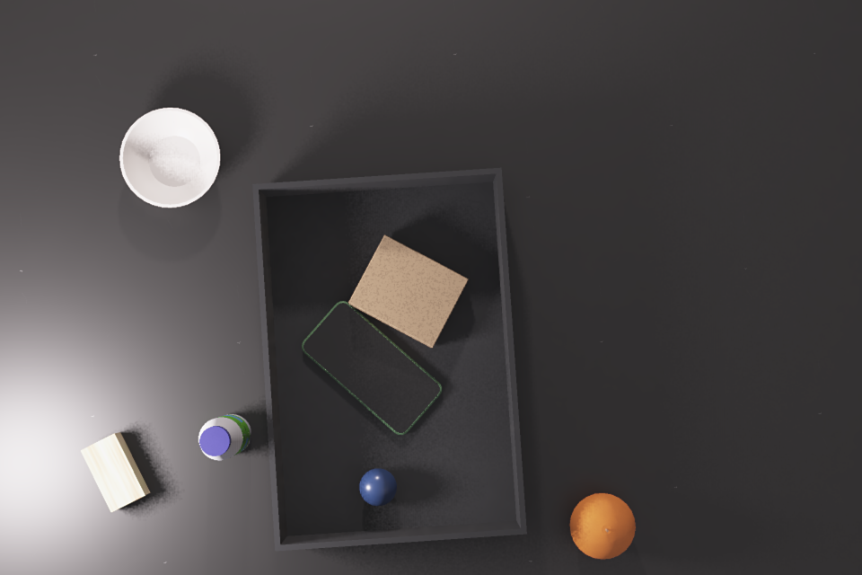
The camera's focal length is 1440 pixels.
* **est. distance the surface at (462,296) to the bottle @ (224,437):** 0.31 meters.
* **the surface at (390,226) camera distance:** 1.57 meters.
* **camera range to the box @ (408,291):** 1.54 meters.
